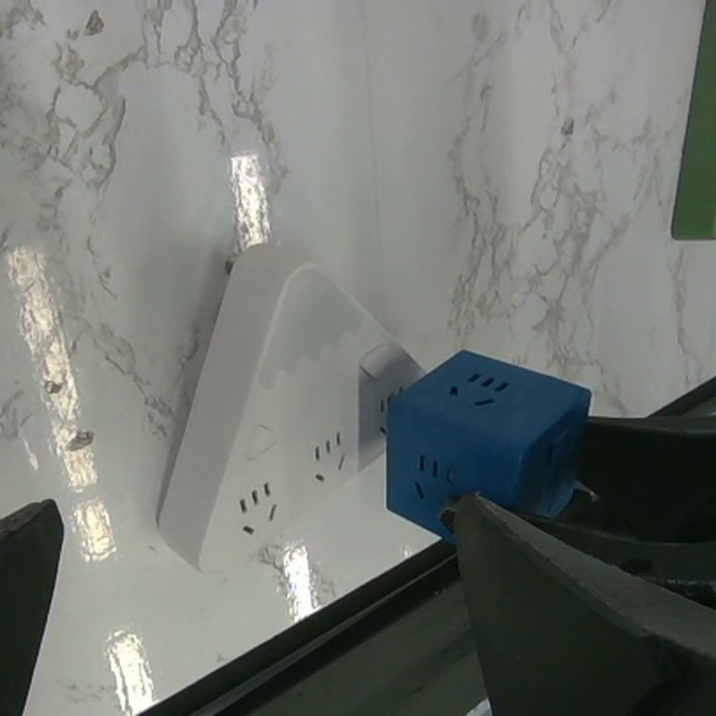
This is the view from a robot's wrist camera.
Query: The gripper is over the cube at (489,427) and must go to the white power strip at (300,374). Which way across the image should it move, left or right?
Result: Left
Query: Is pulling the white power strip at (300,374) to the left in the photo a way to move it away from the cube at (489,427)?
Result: Yes
